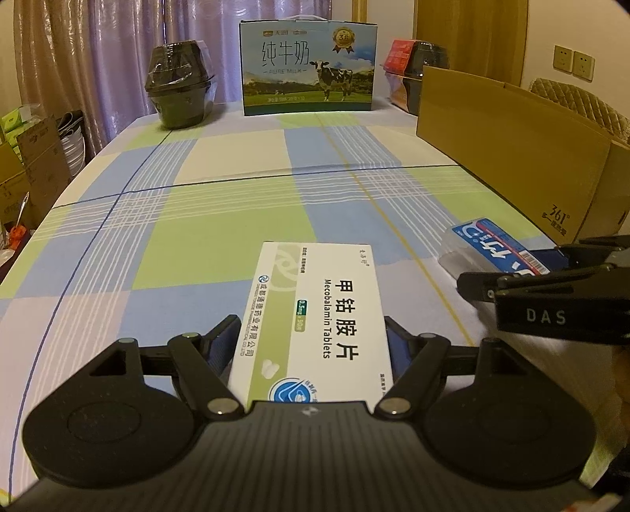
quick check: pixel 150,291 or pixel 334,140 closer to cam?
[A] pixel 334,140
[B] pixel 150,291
B
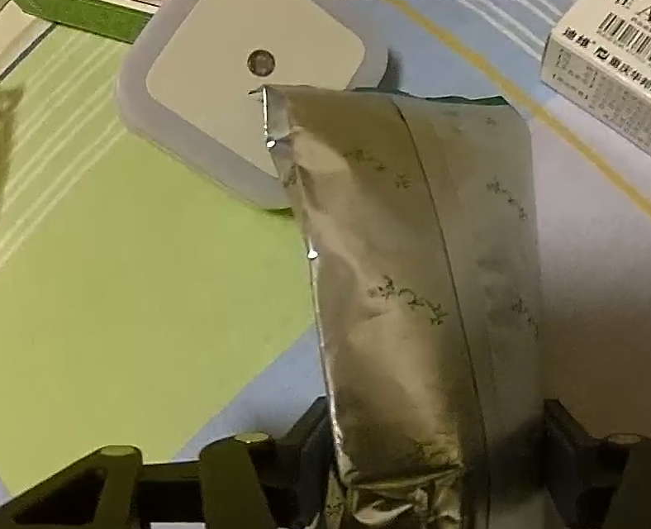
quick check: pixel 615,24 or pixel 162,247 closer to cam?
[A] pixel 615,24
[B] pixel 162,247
A
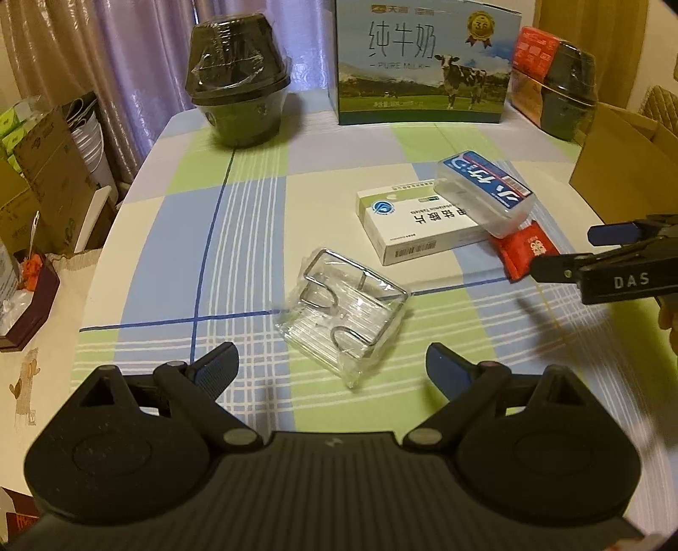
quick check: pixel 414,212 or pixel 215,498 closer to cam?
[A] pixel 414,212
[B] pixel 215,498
B
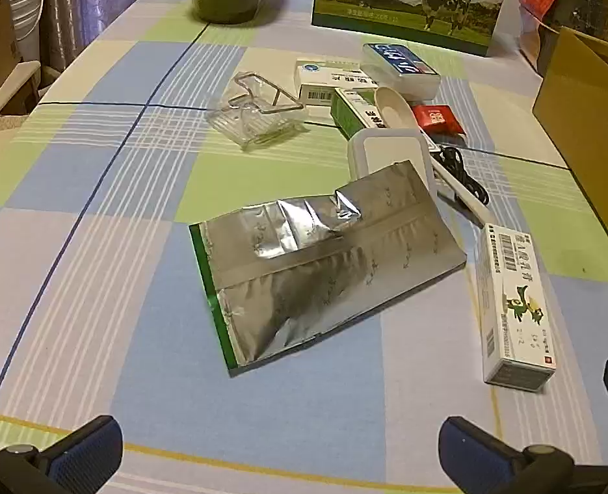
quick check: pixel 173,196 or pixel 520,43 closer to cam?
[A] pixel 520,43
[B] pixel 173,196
B
